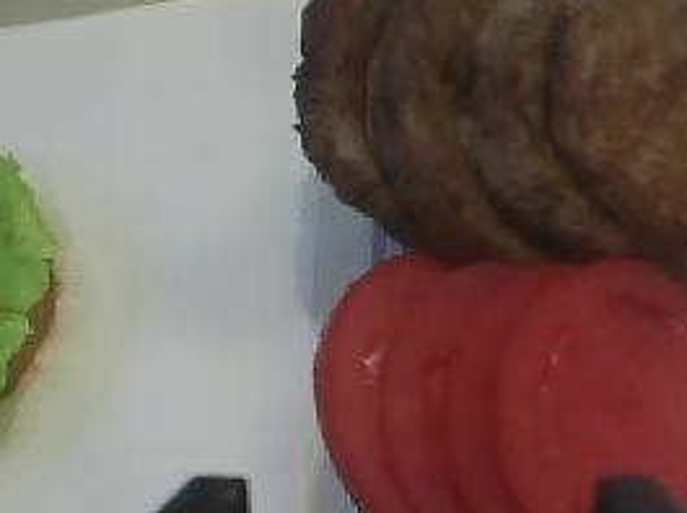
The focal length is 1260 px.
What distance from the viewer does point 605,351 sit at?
1.053 ft

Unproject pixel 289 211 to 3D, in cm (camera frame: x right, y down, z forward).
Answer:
(-1.8, -1.5, 41.6)

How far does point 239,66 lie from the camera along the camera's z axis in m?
0.448

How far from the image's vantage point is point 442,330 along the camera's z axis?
1.049 feet

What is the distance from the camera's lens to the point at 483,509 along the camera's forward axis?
12.00 inches

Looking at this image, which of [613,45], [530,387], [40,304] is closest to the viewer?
[530,387]

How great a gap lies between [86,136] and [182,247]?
6.4 centimetres

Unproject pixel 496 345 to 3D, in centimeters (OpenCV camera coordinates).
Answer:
(3.8, 2.2, 31.5)

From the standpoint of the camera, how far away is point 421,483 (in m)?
0.308

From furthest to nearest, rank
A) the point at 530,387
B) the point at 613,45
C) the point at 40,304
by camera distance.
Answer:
the point at 40,304 > the point at 613,45 > the point at 530,387

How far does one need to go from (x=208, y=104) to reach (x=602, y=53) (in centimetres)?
16.0

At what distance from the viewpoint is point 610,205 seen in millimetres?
327

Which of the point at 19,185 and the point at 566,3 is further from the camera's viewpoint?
the point at 19,185

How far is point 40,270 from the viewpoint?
413mm

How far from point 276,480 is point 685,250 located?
5.53 inches

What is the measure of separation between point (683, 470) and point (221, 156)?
0.193 m

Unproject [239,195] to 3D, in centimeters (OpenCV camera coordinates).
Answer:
(-3.4, -2.0, 42.6)

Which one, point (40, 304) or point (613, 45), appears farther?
point (40, 304)

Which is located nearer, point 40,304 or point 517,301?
point 517,301

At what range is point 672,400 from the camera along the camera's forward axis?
1.070ft

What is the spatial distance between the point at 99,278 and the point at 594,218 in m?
0.180

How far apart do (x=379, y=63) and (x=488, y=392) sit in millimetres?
94

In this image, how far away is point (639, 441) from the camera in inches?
12.56
